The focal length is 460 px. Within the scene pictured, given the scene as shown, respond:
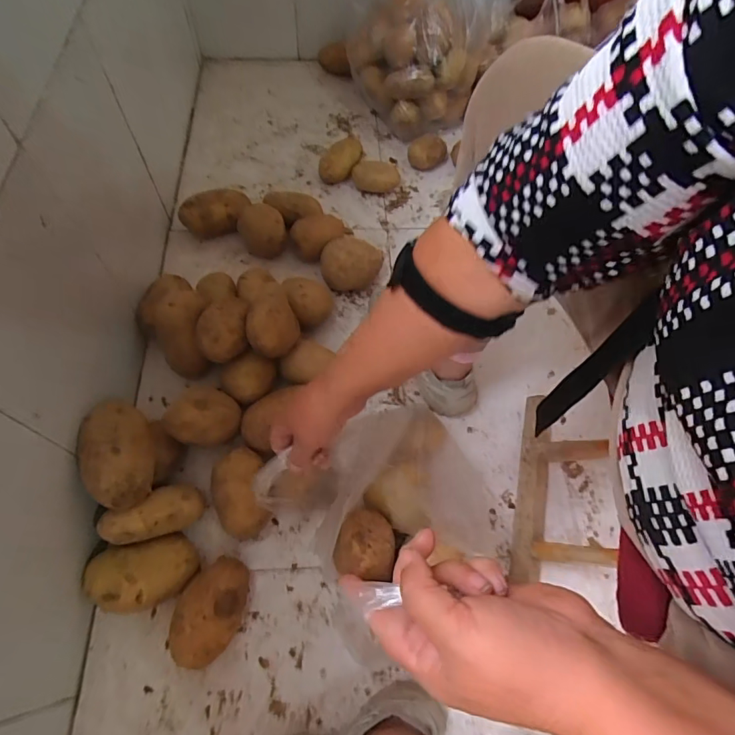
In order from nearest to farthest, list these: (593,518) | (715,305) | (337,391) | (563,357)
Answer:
(715,305) < (337,391) < (593,518) < (563,357)

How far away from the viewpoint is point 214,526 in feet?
2.033

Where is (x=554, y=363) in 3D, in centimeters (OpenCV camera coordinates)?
(31.3, -0.6, 76.7)

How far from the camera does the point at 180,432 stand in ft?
1.958

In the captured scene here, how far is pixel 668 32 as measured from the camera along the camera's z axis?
0.528 feet

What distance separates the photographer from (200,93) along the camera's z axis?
107.6 centimetres

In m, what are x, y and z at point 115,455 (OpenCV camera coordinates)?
(-0.289, 0.100, 0.526)

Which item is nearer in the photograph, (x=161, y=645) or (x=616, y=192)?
(x=616, y=192)

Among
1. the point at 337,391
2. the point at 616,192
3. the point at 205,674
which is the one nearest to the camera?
the point at 616,192

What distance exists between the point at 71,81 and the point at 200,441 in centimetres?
46.6

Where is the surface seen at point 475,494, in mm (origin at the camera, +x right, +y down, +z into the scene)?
(152, 179, 644)

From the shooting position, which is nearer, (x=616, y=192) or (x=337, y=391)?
(x=616, y=192)

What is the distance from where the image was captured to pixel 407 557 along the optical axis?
238mm

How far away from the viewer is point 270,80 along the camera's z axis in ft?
3.512

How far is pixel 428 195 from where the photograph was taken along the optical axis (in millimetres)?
940

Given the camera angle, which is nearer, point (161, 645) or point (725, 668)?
point (725, 668)

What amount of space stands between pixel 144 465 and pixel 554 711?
0.500m

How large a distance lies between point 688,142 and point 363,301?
657 millimetres

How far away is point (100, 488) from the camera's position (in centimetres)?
51.4

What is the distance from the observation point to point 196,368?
0.683 metres

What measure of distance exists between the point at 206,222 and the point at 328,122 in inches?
16.45

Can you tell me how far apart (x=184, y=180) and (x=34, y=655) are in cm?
82.6

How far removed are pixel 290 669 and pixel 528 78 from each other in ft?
2.278
